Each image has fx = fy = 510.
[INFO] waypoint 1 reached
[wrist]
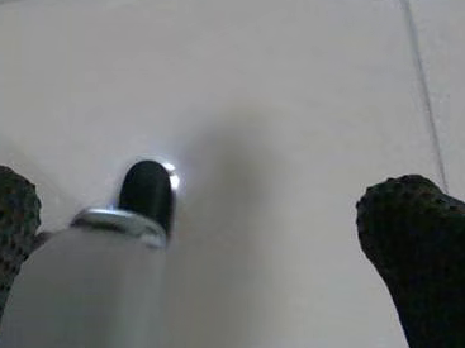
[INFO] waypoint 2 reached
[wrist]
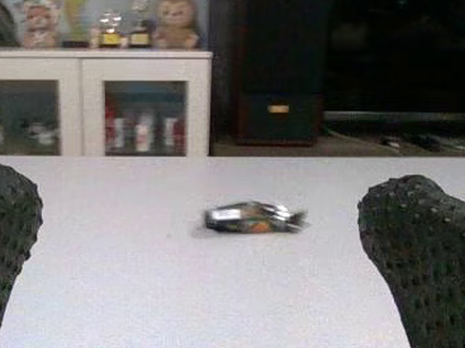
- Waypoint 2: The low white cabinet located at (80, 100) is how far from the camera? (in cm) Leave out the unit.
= 129
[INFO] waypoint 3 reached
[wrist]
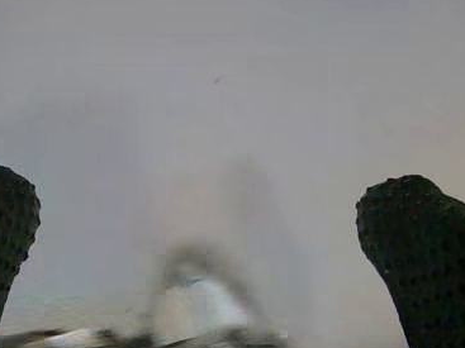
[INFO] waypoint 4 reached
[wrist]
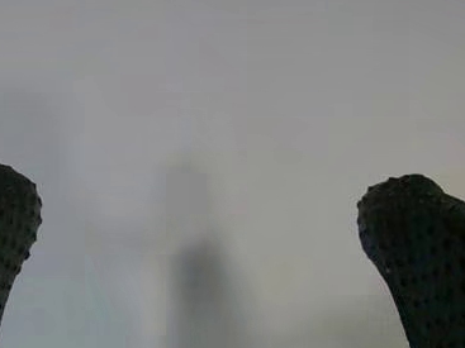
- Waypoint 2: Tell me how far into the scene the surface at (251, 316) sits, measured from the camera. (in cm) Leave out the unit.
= 46
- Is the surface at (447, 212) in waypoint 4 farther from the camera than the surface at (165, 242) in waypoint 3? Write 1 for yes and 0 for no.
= 0
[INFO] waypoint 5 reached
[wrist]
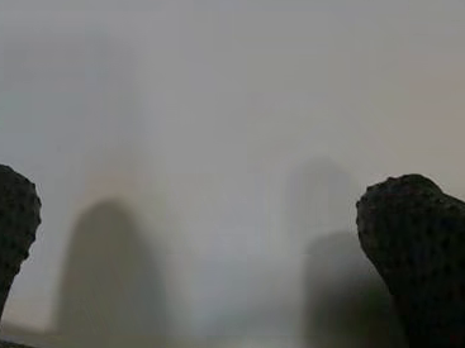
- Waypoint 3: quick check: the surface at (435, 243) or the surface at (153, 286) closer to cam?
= surface at (435, 243)
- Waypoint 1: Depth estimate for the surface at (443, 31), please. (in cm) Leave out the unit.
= 63
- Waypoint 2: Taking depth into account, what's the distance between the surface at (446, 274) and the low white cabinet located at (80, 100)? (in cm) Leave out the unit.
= 130
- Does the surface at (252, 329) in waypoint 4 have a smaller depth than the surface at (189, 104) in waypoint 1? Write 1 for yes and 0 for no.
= 1
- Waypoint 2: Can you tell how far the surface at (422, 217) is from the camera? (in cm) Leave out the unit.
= 9
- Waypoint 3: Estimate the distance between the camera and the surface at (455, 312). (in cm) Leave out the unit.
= 8
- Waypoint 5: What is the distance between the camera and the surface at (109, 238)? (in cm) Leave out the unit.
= 13
